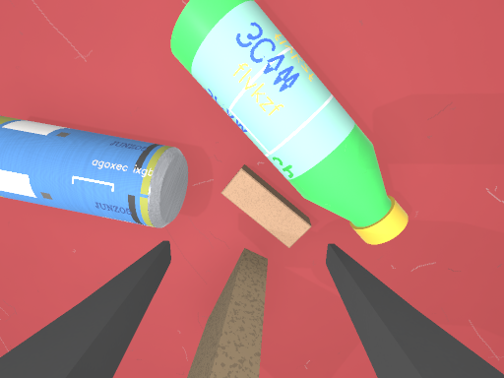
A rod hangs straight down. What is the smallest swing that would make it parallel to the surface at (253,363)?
0 degrees
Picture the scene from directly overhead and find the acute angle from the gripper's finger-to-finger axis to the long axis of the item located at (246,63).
46 degrees
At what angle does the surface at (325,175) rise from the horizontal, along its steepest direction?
14 degrees
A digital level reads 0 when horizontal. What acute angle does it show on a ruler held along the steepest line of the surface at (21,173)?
3 degrees
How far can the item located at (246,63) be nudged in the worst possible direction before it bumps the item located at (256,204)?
1.5 cm
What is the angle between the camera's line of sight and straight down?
17 degrees
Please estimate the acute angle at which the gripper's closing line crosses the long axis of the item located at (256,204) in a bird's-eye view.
38 degrees
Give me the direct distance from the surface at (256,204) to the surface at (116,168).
8.7 cm
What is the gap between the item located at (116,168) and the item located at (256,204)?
2.8 cm
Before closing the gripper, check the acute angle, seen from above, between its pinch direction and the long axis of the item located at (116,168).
8 degrees
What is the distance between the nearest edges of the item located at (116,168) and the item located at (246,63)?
3.9 cm
